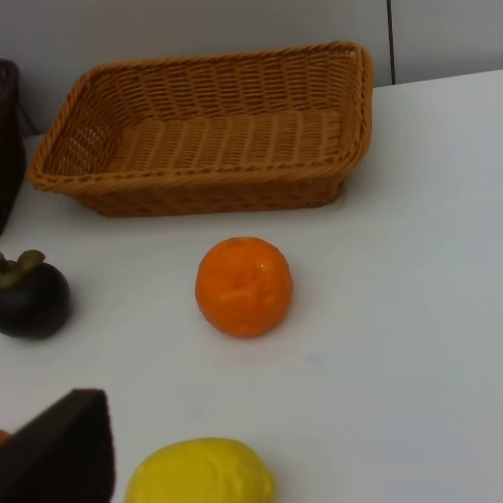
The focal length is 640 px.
I need the width of the orange at column 243, row 283. (Unit: centimeters) Just the number.

6.9

I need to know which is nearer the camera, the light orange-tan basket or the orange at column 243, row 283.

orange

how long the light orange-tan basket is in centimeters? Just the number.

28.5

